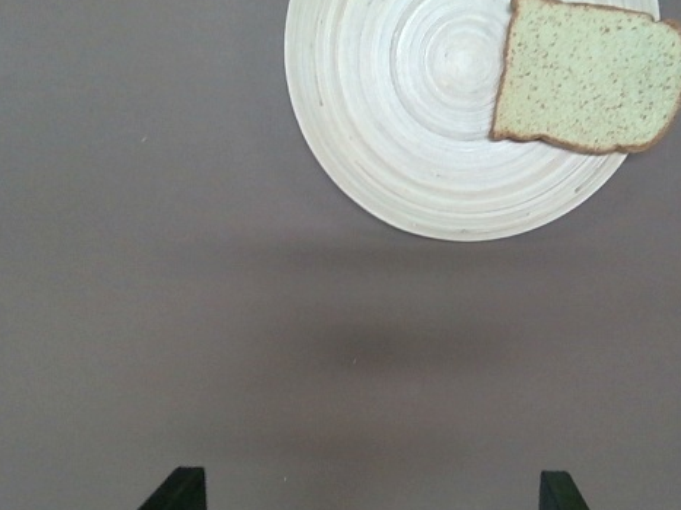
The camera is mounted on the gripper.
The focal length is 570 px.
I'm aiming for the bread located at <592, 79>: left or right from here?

right

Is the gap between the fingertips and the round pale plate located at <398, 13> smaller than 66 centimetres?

yes

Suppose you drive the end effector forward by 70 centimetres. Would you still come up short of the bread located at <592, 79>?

no

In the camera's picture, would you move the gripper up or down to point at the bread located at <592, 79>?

up

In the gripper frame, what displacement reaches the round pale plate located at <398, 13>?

left 0.1 centimetres, up 24.5 centimetres, forward 32.7 centimetres

